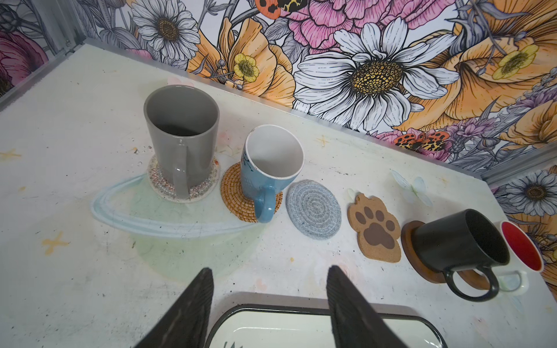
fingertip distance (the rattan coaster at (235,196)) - 0.235 m
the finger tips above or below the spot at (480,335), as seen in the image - above
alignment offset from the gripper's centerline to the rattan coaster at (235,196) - 0.056 m to the left and 0.096 m down
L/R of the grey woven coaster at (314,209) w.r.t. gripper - right
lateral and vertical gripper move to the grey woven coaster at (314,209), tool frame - 0.080 m to the right and 0.134 m down
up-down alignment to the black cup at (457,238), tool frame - 0.147 m down
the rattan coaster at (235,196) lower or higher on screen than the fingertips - higher
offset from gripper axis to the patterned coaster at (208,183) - 0.098 m to the left and 0.074 m down
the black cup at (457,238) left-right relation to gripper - right
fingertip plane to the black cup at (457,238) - 0.167 m
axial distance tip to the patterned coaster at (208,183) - 0.209 m
